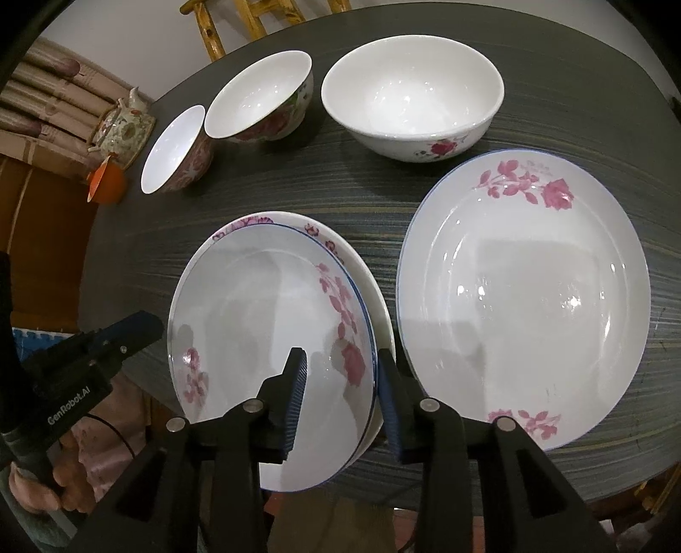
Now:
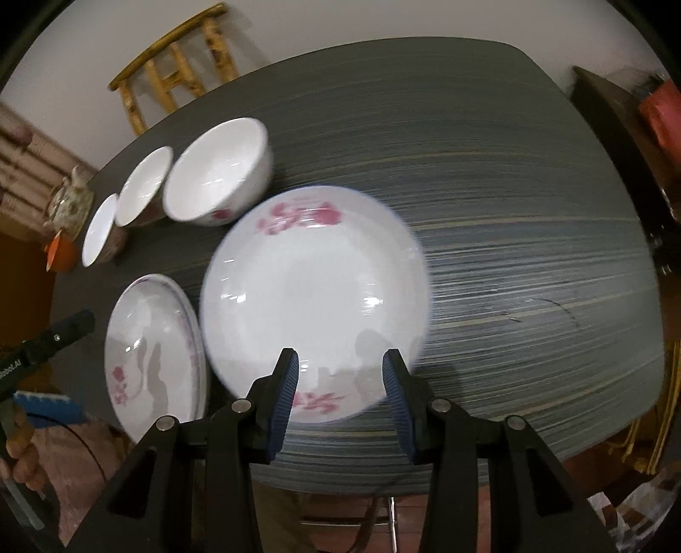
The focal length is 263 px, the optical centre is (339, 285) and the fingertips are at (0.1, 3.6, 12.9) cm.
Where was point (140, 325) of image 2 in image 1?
[247, 281]
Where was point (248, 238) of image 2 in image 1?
[467, 190]
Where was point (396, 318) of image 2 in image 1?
[616, 334]
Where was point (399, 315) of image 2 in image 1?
[619, 331]
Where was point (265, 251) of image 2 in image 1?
[483, 215]
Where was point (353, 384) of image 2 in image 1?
[570, 403]
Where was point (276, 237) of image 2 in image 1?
[498, 200]
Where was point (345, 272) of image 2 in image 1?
[565, 269]
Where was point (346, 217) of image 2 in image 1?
[577, 206]
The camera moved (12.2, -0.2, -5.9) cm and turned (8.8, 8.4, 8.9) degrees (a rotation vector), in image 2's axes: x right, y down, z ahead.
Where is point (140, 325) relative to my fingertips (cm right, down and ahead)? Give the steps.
Same point in image 1: (247, 281)
Lens distortion: too large to triangulate
Depth by eye: about 23.6 cm
Right of the camera: about -23.0 cm
Down from the camera: about 4.6 cm
From the fingertips = (right, down, depth) - fingertips = (-23.0, 4.6, 23.6) - (0.1, 3.6, 12.9) = (-23.1, 1.0, 10.7) cm
If I closed now, would that point be between the fingertips? no
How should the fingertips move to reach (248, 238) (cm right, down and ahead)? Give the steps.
Same point in image 1: (467, 190)
Lens distortion: too large to triangulate
Depth by eye: about 20.8 cm
Right of the camera: about -7.6 cm
Down from the camera: about -3.9 cm
From the fingertips = (right, down, depth) - fingertips = (-7.6, -3.9, 20.8) - (0.1, 3.6, 12.9) = (-7.7, -7.5, 7.9) cm
If I closed now, would that point be between the fingertips? no
